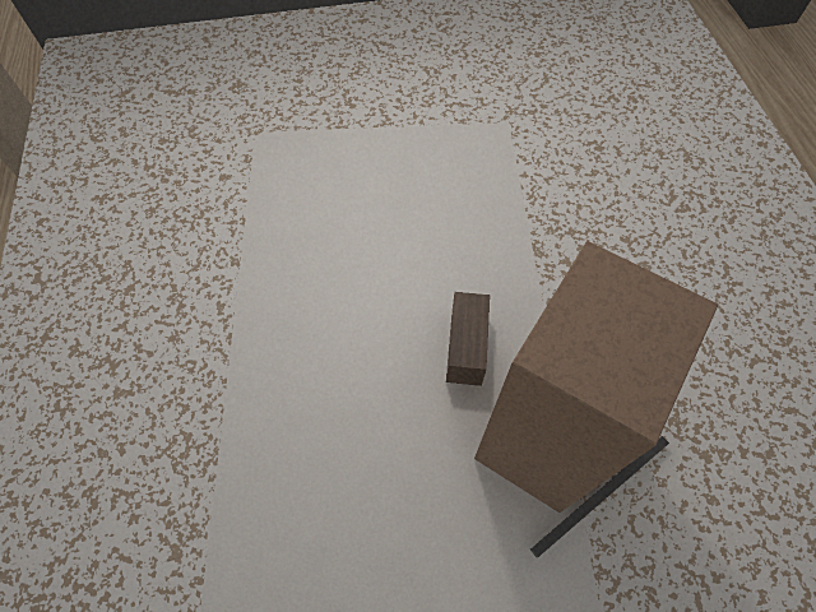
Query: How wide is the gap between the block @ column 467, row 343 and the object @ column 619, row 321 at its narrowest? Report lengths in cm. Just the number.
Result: 3
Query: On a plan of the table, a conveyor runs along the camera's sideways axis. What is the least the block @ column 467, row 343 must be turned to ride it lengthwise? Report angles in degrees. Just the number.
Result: 83
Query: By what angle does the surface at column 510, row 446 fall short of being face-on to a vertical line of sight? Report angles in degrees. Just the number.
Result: 90
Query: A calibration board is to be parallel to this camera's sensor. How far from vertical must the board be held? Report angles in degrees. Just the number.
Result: 61
